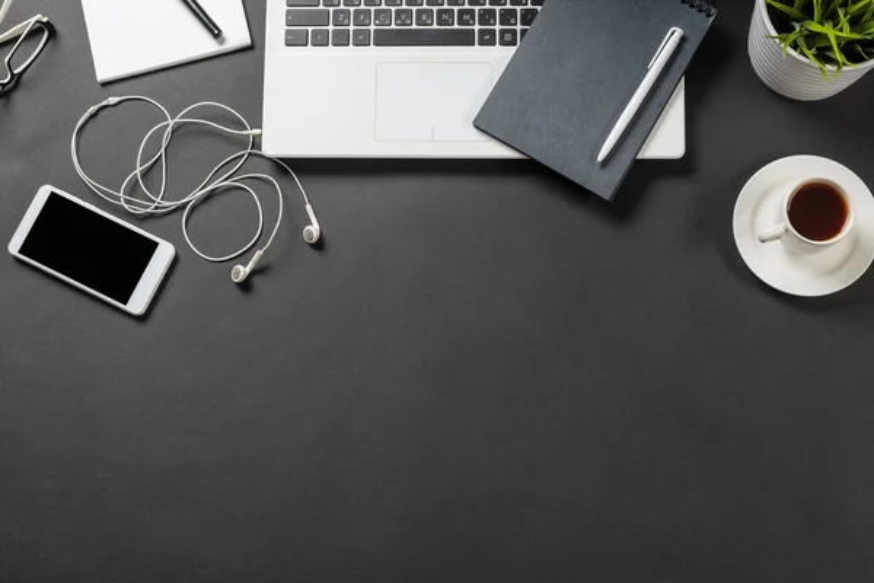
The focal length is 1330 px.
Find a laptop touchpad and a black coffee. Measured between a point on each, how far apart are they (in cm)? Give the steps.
Laptop touchpad: at (430, 101), depth ≈ 121.8 cm
Black coffee: at (819, 212), depth ≈ 116.0 cm
Difference across the image ≈ 35.5 cm
Depth difference = 121.8 - 116.0 = 5.8 cm
Total distance = √(difference across the image² + depth difference²) = √(35.5² + 5.8²) = 36.0 cm
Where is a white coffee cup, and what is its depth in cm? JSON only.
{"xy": [793, 232], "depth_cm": 114.2}
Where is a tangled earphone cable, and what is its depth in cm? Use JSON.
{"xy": [198, 191], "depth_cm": 123.7}
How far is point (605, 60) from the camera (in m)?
1.21
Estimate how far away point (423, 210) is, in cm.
122.9
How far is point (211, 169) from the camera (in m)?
1.24
